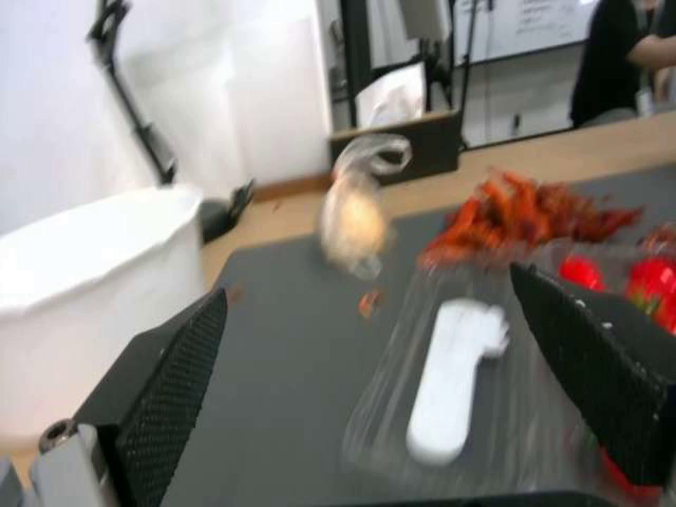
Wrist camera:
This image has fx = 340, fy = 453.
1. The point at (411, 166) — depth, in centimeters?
60.3
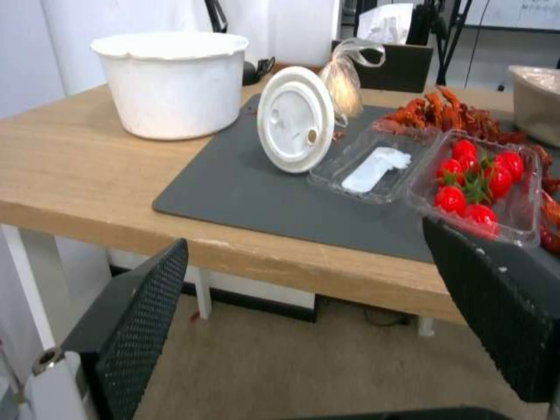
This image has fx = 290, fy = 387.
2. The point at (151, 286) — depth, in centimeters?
9.0
